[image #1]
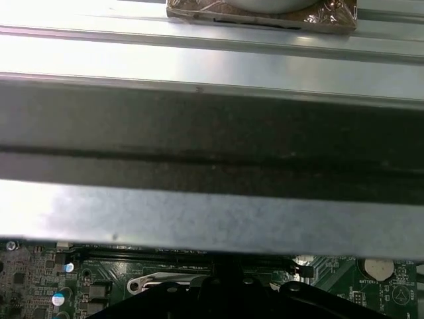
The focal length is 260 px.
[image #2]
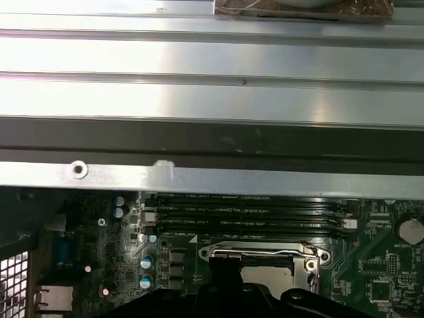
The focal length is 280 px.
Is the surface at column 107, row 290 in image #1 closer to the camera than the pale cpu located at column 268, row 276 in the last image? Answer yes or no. yes
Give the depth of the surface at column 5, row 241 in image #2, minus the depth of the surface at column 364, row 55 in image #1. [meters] -0.084
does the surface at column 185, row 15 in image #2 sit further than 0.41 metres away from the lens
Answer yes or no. no
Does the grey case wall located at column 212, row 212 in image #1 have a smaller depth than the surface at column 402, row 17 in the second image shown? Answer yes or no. yes
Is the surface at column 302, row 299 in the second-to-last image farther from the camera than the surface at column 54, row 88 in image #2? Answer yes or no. no
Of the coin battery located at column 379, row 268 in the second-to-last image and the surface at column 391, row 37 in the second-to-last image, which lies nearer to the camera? coin battery located at column 379, row 268 in the second-to-last image
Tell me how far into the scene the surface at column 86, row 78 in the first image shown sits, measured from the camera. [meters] 0.214
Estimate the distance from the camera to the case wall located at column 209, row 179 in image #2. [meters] 0.074
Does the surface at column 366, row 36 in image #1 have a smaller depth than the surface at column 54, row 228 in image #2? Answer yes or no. no
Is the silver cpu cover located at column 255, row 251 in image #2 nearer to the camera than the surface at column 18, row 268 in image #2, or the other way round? surface at column 18, row 268 in image #2
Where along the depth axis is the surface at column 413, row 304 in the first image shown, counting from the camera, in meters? 0.175
